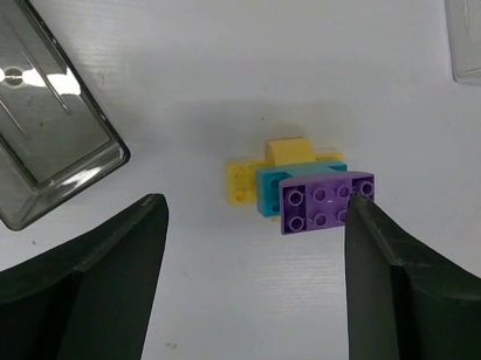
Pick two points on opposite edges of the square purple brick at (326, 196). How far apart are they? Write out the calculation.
True size ≈ 3.4 cm
Edges: (324, 174), (330, 227)
Size in pixels = √((330 - 324)² + (227 - 174)²) = 53 px
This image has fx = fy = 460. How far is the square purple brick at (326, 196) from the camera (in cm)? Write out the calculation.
Distance = focal length × true size / size in pixels = 460 × 3.4 / 53 = 29.5 cm
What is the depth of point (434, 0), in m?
0.381
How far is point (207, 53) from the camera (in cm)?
33.6
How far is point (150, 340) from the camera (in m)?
0.357
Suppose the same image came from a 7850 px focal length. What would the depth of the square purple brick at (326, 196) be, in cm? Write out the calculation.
Distance = focal length × true size / size in pixels = 7850 × 3.4 / 53 = 503.6 cm
